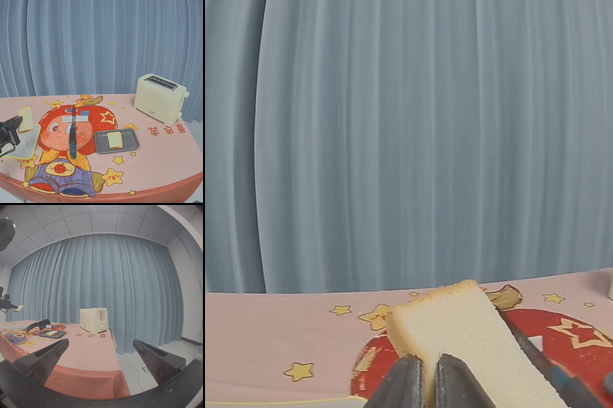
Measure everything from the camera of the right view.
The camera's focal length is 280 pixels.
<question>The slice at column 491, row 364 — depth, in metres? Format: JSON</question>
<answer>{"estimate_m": 0.079}</answer>
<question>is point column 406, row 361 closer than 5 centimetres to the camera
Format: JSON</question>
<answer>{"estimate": false}</answer>
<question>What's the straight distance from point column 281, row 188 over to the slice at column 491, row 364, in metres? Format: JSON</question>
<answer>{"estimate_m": 0.998}</answer>
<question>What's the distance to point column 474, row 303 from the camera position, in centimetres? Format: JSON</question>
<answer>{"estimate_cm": 9.8}</answer>
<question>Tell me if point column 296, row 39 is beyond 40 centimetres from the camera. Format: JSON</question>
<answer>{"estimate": true}</answer>
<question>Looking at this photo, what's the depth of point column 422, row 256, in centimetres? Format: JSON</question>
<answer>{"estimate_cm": 102.8}</answer>
